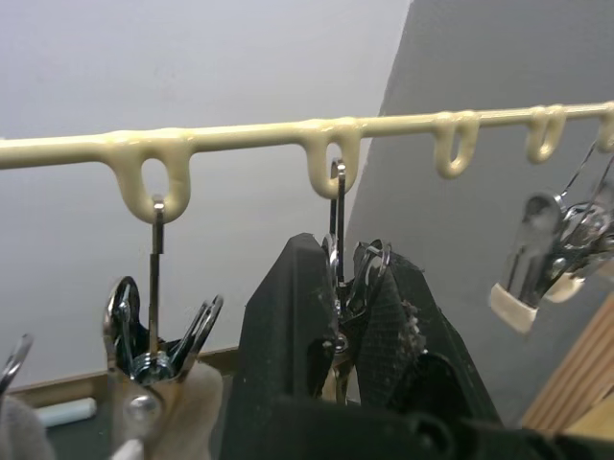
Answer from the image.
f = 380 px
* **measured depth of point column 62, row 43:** 60 cm
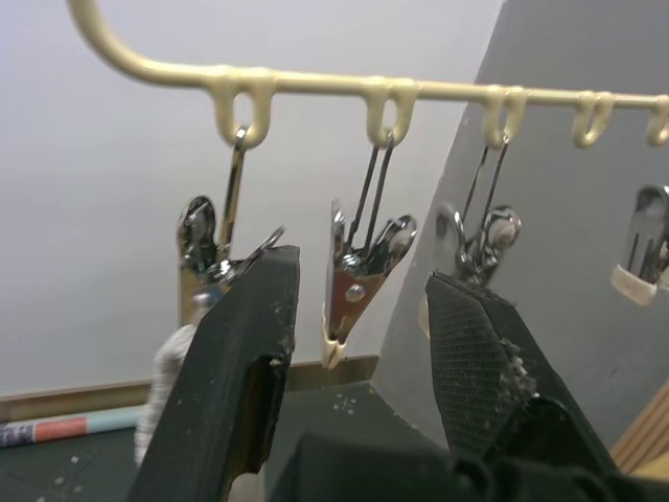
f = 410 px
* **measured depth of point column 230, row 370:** 6 cm
